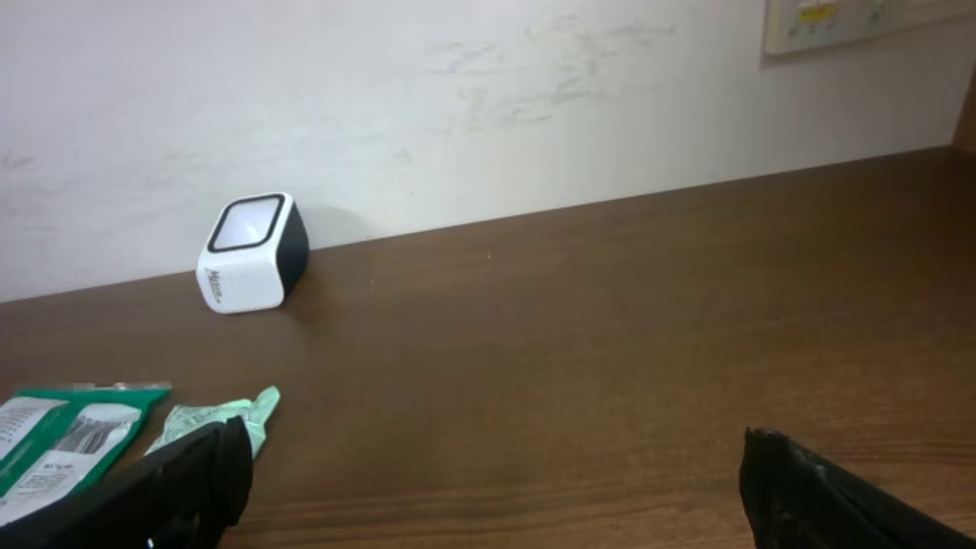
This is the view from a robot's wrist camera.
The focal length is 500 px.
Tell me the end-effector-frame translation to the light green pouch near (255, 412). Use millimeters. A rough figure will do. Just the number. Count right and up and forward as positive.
-175, -181, 224
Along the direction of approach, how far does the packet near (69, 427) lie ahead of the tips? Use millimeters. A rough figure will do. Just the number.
213
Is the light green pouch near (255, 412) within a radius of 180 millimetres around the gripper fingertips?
No.
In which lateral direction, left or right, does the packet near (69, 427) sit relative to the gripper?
left
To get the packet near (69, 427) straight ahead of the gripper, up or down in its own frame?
down
